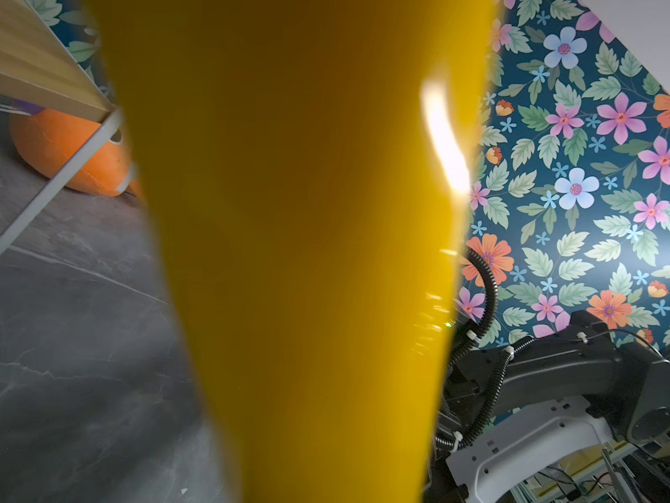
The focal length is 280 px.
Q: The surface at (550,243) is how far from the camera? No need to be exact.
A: 66 cm.
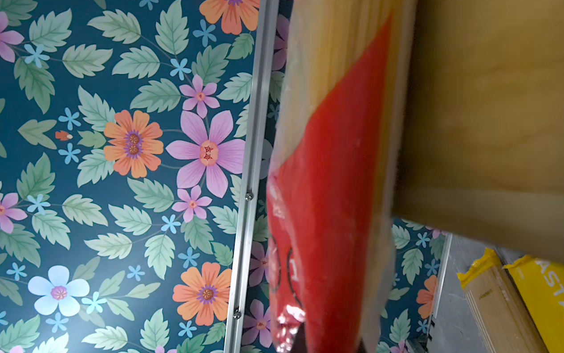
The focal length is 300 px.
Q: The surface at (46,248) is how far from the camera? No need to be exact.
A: 57 cm.
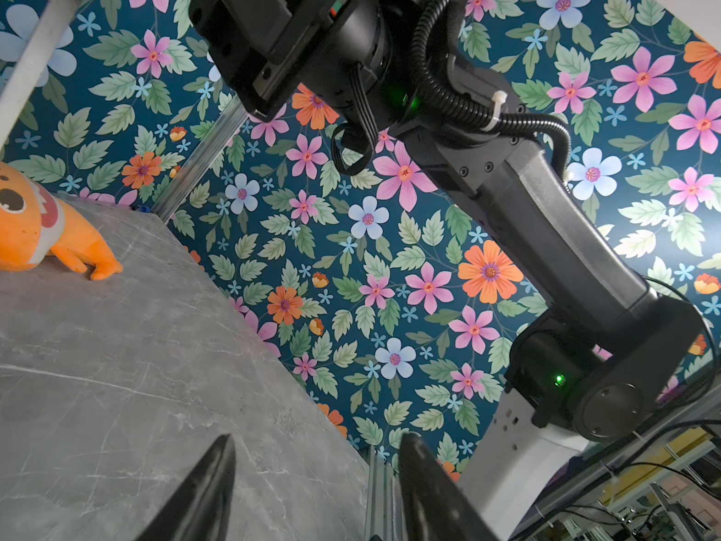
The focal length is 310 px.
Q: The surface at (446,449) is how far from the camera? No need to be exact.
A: 70 cm.
